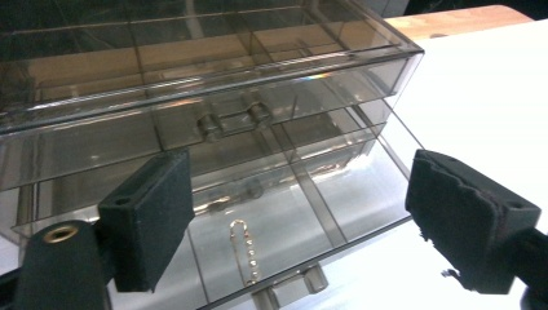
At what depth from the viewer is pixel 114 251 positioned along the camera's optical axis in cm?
6.7

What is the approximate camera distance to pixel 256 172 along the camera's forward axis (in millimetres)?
198

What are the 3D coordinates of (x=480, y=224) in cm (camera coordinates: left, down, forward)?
(-5.0, 1.7, 6.7)

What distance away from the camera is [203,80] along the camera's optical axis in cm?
12.7

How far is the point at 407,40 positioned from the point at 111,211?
175mm

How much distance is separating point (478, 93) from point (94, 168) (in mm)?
381

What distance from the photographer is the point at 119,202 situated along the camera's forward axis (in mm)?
67

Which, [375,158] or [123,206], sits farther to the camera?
[375,158]

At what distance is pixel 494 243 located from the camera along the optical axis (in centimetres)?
6.5

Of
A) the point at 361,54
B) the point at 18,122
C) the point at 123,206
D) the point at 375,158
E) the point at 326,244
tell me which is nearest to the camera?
the point at 123,206

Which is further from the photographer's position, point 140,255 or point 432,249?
point 432,249

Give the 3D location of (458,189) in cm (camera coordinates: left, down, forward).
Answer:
(-4.9, 0.9, 7.4)

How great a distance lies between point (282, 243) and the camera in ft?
0.623

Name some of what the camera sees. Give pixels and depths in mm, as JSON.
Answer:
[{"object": "small safety pin", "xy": [243, 249], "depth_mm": 184}]

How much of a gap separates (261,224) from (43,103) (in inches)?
5.42

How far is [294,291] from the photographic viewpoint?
0.133 m

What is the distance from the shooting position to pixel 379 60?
156 millimetres

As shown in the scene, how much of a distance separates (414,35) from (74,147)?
0.441m
